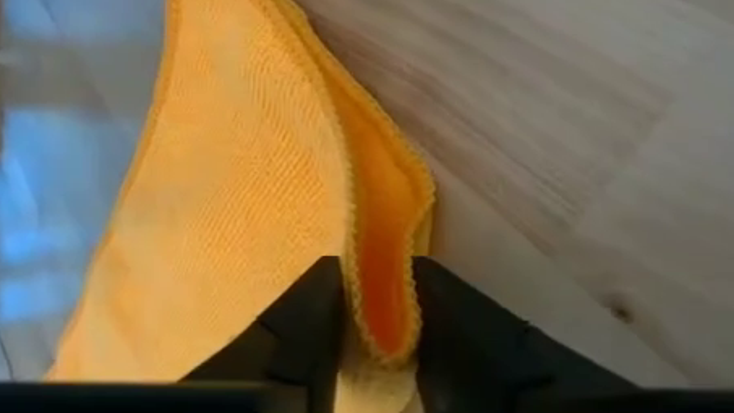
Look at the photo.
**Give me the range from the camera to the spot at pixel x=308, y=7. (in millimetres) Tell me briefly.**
Estimated at 136mm.

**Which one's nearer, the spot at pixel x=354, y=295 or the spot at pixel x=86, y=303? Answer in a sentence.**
The spot at pixel x=354, y=295 is the nearer one.

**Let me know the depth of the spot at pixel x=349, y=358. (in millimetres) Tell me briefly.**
Roughly 107mm.

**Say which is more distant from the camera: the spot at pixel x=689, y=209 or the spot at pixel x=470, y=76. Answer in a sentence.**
My answer is the spot at pixel x=470, y=76.

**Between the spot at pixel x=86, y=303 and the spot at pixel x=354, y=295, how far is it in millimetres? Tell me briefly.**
Looks like 241mm.

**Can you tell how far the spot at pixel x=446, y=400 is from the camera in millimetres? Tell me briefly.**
85mm, roughly.

